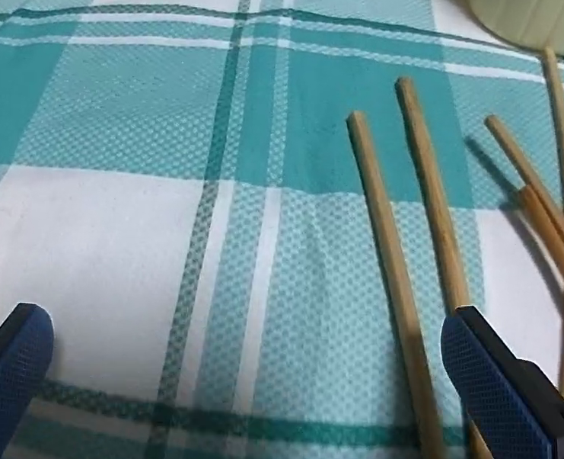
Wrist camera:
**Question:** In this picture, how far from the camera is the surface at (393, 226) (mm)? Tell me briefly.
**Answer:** I'd estimate 151 millimetres.

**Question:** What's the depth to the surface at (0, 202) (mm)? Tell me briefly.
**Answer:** Estimated at 149 millimetres.

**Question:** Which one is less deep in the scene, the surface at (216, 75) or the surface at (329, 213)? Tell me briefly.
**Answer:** Pretty sure it's the surface at (329, 213).

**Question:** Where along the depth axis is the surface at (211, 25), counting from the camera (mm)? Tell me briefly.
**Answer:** Somewhere near 197 millimetres.

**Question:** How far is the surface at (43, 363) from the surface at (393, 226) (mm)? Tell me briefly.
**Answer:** approx 113 millimetres

